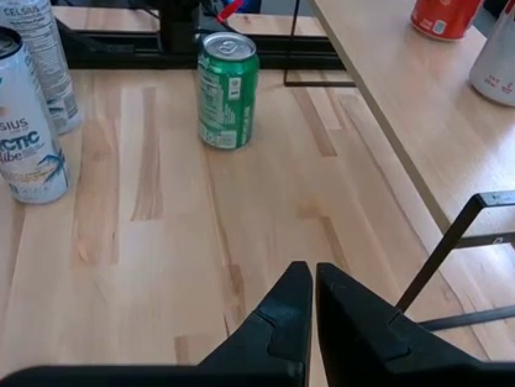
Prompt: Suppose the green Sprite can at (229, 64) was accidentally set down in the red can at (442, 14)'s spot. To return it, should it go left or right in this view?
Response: left

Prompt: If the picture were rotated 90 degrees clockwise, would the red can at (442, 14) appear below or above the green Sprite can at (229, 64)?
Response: below

